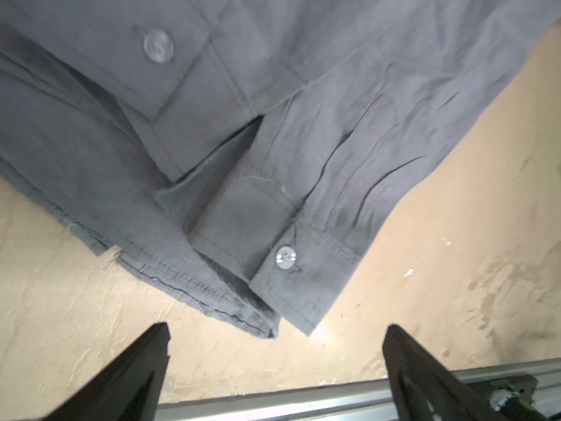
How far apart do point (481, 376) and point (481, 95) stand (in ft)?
1.107

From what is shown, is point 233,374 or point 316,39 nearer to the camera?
point 316,39

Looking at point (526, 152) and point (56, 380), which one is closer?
point (56, 380)

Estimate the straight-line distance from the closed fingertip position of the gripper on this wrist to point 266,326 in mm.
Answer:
85

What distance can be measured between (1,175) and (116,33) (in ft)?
0.271

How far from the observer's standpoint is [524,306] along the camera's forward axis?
323 millimetres

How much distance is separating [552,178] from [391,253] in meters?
0.235

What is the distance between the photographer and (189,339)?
0.159 m

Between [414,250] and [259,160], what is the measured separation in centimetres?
17.4

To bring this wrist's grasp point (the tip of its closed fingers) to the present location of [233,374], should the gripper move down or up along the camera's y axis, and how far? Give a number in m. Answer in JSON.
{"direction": "down", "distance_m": 0.066}

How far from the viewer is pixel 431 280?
0.782 ft

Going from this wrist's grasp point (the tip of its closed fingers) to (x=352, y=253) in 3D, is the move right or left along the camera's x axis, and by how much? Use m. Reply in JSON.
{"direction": "right", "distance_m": 0.050}

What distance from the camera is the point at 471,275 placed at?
26.3 centimetres

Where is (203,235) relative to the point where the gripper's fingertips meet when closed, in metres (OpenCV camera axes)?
(-0.038, -0.036, 0.028)

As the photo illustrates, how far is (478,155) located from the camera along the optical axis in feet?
0.723

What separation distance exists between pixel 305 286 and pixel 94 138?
13.3 cm

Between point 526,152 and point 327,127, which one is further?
point 526,152

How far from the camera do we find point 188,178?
12.2 centimetres

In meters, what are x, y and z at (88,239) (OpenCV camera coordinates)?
(-0.102, 0.014, 0.124)

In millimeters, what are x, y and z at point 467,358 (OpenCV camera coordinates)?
(231, 170, 300)

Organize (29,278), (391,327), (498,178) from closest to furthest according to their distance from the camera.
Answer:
(391,327), (29,278), (498,178)

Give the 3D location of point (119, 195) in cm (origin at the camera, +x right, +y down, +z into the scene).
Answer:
(-8.6, -0.8, 12.3)

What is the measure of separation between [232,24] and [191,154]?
0.062 meters

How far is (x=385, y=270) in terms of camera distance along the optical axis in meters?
0.211

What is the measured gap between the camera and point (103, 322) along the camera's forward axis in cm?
13.6

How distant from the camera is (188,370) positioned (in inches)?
6.44

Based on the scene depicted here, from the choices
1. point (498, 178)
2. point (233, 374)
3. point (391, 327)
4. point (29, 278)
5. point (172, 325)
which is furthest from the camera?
point (498, 178)
